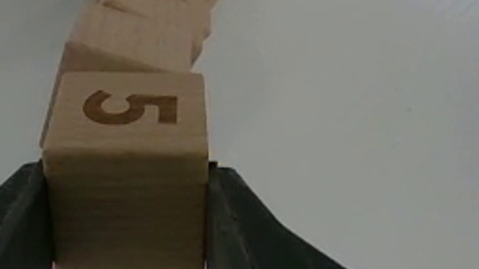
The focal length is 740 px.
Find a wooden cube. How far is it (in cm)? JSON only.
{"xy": [126, 142], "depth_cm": 13.7}
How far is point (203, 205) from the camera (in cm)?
14.0
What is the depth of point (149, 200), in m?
0.139
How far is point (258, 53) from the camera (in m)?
0.293
